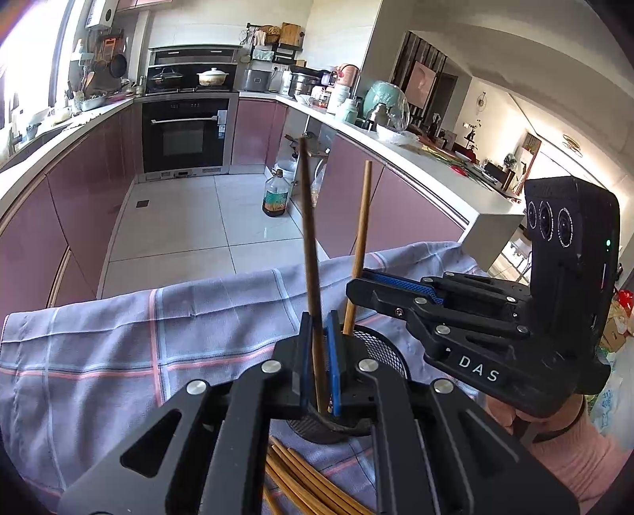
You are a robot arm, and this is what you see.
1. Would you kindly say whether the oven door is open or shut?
The oven door is shut.
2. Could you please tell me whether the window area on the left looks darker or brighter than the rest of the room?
The window area on the left is very bright, brighter than most of the room.
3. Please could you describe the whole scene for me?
The photo shows a kitchen with glossy purple cabinets, pale counters and a light tiled floor, with an oven and cooking pots at the back. In the foreground, black gripper jaws reach over a blue checked cloth, where wooden sticks stand in a dark mesh holder and more lie on the cloth. Another black gripper device is held by a hand on the right.
4. How far away does the point seen at (276, 194) sit from the point where this was shot in meters?
1.64 m
